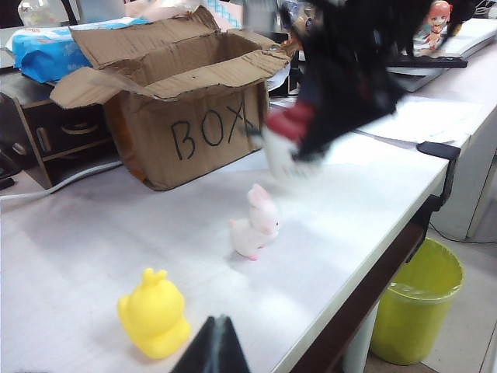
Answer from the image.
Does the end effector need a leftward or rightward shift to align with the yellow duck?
left
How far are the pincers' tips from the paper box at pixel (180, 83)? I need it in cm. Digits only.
29.6
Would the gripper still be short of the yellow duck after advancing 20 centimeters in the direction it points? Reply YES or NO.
NO.
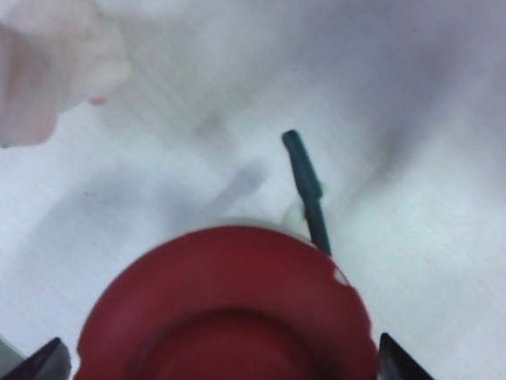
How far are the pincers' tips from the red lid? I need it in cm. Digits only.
2.1
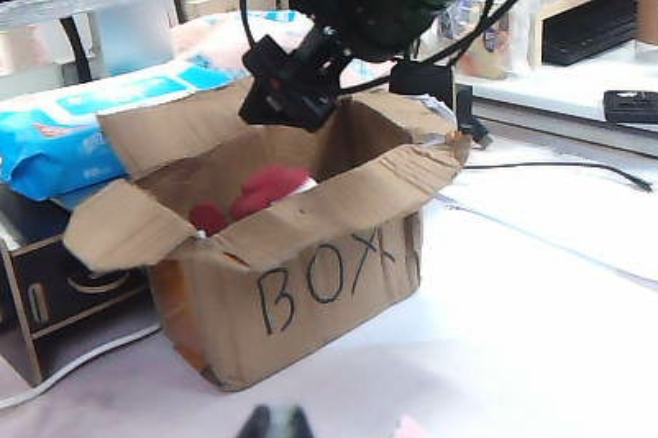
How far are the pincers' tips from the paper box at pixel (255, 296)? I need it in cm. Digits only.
41.5
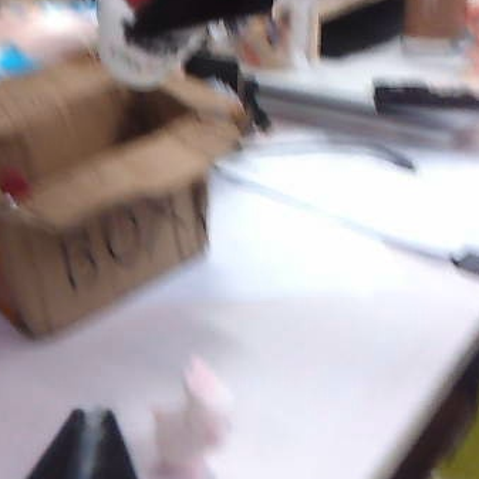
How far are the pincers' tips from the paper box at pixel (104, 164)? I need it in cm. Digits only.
36.8
